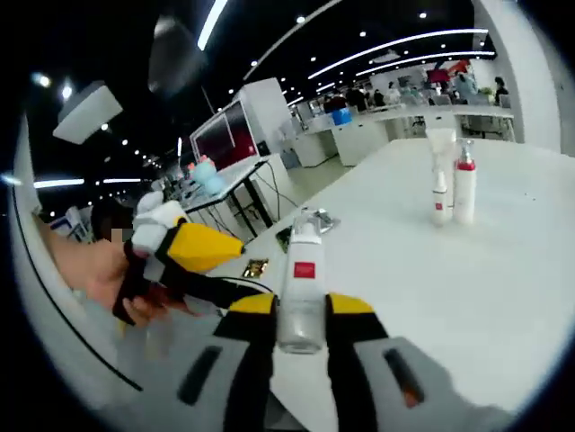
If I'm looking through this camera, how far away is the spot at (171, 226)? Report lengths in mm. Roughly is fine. Estimated at 171 millimetres.
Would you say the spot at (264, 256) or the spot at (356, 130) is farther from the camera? The spot at (356, 130) is the more distant one.
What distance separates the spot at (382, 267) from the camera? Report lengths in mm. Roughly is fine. That's 291 millimetres.
